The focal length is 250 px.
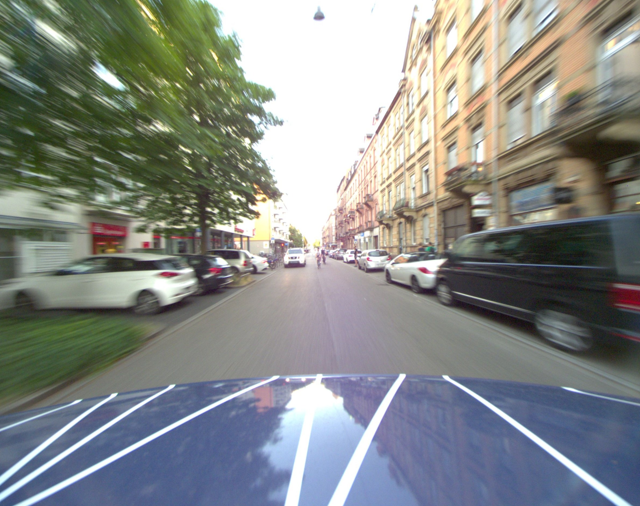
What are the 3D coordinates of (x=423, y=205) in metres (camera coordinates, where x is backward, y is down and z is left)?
(-18.03, -3.47, -7.60)

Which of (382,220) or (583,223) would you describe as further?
(382,220)

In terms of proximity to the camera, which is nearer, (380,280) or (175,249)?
(380,280)

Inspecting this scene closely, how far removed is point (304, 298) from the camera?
27.7 feet

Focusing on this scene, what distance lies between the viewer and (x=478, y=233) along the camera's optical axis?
12.7m

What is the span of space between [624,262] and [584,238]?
0.53m

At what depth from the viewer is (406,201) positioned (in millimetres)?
21359

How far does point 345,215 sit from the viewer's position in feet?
175

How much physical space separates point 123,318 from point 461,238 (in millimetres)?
15325

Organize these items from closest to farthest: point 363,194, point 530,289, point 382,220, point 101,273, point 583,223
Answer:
point 530,289 → point 101,273 → point 583,223 → point 382,220 → point 363,194

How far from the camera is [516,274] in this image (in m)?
4.15

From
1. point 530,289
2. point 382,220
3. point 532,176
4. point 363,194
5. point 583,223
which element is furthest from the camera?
point 363,194

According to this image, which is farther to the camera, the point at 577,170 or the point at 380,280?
the point at 380,280

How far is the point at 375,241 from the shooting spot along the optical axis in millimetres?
32659

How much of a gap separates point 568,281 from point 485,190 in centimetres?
976

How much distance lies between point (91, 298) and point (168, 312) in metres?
1.67

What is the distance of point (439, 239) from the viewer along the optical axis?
15938 millimetres

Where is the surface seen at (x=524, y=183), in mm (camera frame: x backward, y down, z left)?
(-9457, -2689, -7896)

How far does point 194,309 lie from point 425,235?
53.4 feet

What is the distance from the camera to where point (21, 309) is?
5.46 m

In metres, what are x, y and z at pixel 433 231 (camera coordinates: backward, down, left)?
(-16.85, -1.47, -7.78)

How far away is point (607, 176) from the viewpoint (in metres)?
7.03

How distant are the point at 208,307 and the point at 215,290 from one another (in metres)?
1.09
